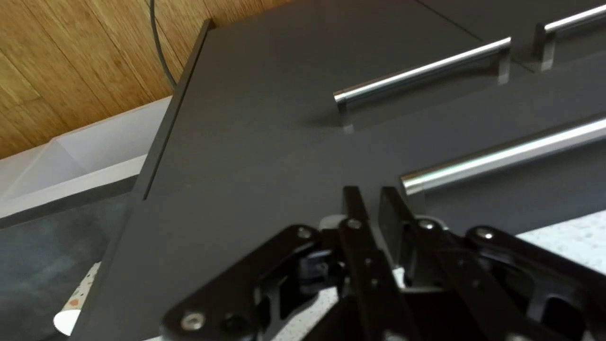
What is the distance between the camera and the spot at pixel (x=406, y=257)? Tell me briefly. Approximately 13.1 cm.
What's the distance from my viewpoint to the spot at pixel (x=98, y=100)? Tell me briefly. 99.4 cm, roughly.
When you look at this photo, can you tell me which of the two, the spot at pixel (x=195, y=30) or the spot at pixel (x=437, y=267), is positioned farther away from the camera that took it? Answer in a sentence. The spot at pixel (x=195, y=30), it's more distant.
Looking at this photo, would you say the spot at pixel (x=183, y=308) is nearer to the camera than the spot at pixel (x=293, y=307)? Yes.
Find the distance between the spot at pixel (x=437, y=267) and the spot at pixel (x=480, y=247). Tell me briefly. Approximately 2.6 cm.
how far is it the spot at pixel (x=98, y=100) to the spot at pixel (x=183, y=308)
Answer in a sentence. It's about 109.3 cm.
